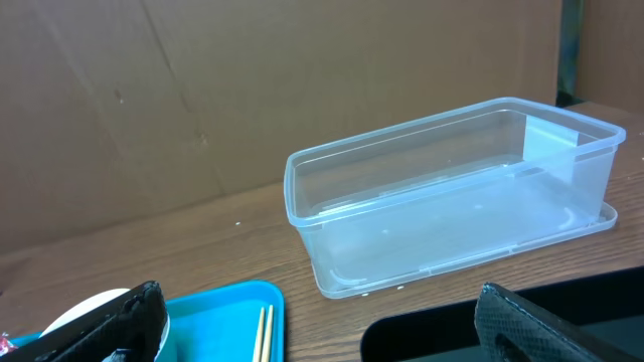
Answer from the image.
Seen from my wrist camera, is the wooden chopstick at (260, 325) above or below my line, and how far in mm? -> 197 down
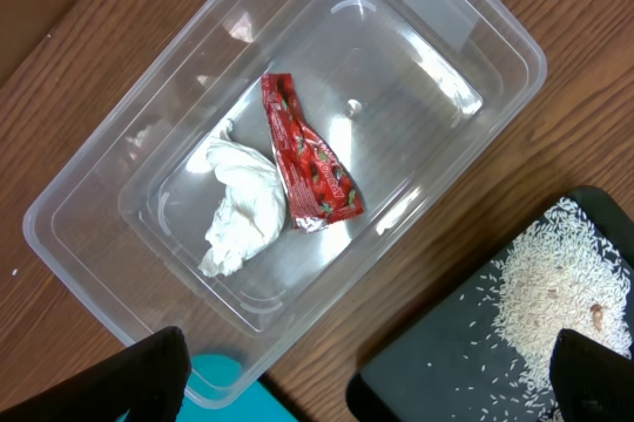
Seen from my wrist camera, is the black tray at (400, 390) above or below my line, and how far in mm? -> 231 down
